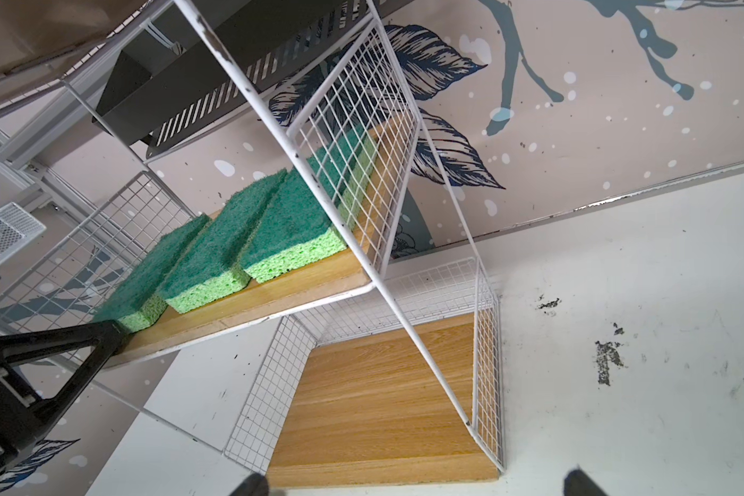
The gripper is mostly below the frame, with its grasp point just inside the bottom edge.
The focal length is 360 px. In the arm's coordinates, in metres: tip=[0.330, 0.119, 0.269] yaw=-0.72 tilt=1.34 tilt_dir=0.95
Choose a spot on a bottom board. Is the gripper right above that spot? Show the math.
Bottom board: pixel (373, 427)
Where the gripper would land: below the image
Gap right in the image ≈ -0.158 m
Gap up in the image ≈ 0.173 m
Image right, in the arm's axes = (cos(yaw), sin(yaw)) = (cos(-0.72), sin(-0.72)) = (0.752, -0.659)
Image up, in the arm's axes = (-sin(yaw), cos(yaw)) = (0.659, 0.752)
Move = gap right × image right + gap up × image up = -0.158 × (0.752, -0.659) + 0.173 × (0.659, 0.752) = (-0.005, 0.234) m
New position = tip + move = (0.330, 0.119) + (-0.005, 0.234) = (0.325, 0.353) m
Distance to move = √((-0.005)² + 0.234²) = 0.234 m
Lined up (within 0.02 m)? 0.234 ≥ 0.02, so no
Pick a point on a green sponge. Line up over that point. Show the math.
Green sponge: pixel (136, 305)
Where the gripper would land: below the image
Gap right in the image ≈ -0.226 m
Gap up in the image ≈ 0.157 m
Image right, in the arm's axes = (cos(yaw), sin(yaw)) = (cos(-0.72), sin(-0.72)) = (0.752, -0.659)
Image up, in the arm's axes = (-sin(yaw), cos(yaw)) = (0.659, 0.752)
Move = gap right × image right + gap up × image up = -0.226 × (0.752, -0.659) + 0.157 × (0.659, 0.752) = (-0.066, 0.267) m
New position = tip + move = (0.330, 0.119) + (-0.066, 0.267) = (0.264, 0.386) m
Distance to move = √((-0.066)² + 0.267²) = 0.275 m
Lined up before moving (within 0.02 m)? 0.275 ≥ 0.02, so no
